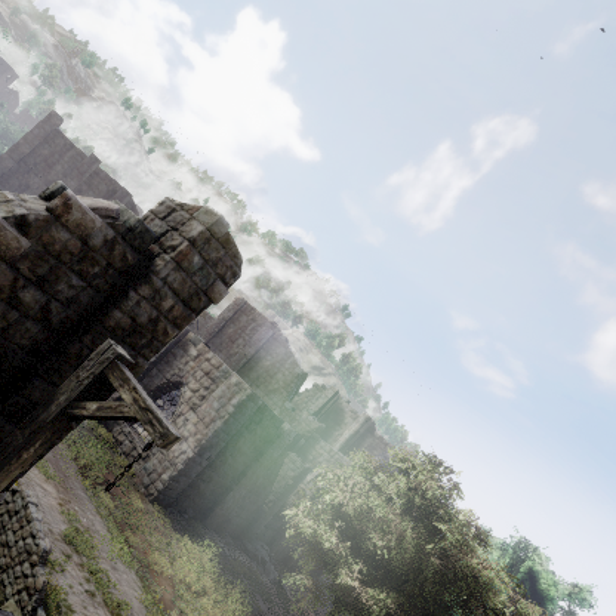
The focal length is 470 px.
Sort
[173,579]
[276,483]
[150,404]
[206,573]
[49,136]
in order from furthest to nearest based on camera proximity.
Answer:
[49,136] > [276,483] > [206,573] > [173,579] > [150,404]

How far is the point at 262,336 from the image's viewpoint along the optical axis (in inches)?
1755

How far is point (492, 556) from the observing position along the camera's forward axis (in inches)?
1289

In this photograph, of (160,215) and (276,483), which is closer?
(160,215)

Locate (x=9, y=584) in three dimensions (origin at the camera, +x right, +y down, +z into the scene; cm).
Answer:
(-551, 505, 851)

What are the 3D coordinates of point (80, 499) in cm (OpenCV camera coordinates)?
(-674, 560, 1368)

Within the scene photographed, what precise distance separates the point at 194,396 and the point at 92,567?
9637 millimetres

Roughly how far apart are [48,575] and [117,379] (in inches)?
279

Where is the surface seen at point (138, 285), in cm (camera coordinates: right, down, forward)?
(-257, -36, 690)

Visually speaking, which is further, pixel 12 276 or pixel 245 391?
pixel 245 391

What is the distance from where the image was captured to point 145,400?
15.9ft

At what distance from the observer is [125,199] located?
152 ft

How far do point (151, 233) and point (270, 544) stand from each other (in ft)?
93.8

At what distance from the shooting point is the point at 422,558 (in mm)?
16306

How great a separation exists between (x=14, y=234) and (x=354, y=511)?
564 inches

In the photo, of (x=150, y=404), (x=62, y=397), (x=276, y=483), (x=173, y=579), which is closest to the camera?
(x=150, y=404)

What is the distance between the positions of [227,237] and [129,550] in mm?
11277

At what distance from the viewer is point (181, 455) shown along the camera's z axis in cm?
1893

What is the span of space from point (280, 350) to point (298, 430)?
25.5 feet

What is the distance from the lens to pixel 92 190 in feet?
148

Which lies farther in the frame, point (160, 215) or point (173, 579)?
point (173, 579)

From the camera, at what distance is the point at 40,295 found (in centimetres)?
612

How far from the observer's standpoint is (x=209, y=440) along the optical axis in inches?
751
